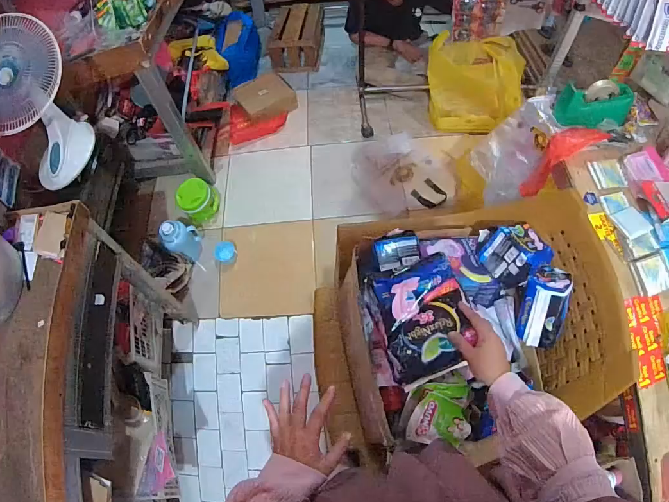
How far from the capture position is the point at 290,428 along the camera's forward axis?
1.600 ft

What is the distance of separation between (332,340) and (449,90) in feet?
3.913

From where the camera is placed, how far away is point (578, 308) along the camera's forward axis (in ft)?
2.199

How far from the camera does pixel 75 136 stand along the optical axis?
1.031 meters

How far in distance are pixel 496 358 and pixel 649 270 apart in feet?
1.280

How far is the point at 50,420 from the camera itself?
57.7 cm

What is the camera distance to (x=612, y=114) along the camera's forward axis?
71.2 centimetres

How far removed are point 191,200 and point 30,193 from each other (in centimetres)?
66.0

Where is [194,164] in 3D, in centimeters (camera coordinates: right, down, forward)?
(-58.5, -34.4, 152.6)

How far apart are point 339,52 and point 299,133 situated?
22.34 inches

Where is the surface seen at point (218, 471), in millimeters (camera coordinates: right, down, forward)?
(-429, 805, 1224)

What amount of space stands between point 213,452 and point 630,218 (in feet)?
4.764

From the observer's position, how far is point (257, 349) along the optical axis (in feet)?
4.660

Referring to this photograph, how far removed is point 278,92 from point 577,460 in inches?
73.08

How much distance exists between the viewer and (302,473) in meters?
0.436

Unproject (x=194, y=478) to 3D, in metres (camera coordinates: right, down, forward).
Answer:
(-0.526, 0.845, 1.211)

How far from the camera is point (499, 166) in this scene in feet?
2.911

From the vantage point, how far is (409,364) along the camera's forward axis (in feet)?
1.905
